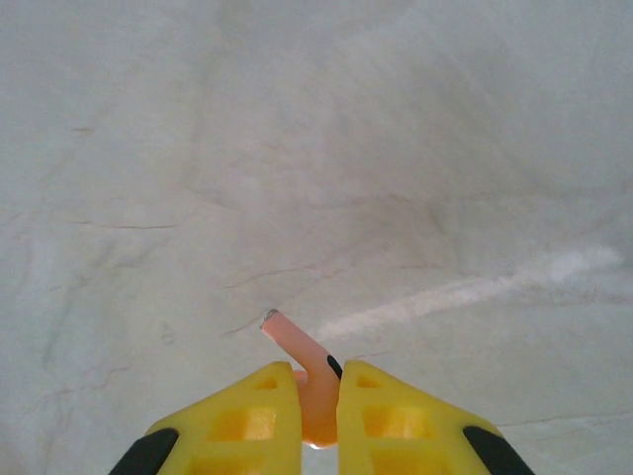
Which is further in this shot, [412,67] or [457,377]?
[457,377]

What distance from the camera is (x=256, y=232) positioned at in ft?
0.47

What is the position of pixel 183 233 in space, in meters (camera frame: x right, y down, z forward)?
(-0.051, -0.002, 0.154)

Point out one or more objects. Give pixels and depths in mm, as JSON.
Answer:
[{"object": "table", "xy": [297, 148], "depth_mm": 129}]

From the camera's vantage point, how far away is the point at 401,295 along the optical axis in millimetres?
134

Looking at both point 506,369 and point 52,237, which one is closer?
point 506,369

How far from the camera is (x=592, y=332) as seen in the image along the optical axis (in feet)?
0.39

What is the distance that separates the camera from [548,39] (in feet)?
0.33

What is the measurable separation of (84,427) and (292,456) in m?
0.22

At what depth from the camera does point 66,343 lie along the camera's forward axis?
199 mm

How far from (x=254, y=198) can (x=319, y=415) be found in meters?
0.08

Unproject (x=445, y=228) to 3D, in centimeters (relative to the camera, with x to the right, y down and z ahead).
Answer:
(4.2, -0.3, 12.2)

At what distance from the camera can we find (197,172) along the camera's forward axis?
0.469 feet

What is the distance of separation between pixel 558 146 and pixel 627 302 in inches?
2.01

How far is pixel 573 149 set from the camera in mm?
105

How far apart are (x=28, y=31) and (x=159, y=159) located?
7.0 centimetres

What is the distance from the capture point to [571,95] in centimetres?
10.1

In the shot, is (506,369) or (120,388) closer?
(506,369)
